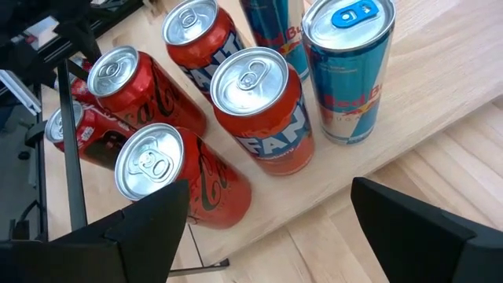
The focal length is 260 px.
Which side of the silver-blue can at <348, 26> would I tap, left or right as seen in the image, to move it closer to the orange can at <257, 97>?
right
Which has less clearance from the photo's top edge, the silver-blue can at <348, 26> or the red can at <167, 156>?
the silver-blue can
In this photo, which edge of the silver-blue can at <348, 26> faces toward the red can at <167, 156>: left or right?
left
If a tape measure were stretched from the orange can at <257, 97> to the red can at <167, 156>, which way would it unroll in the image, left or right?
left
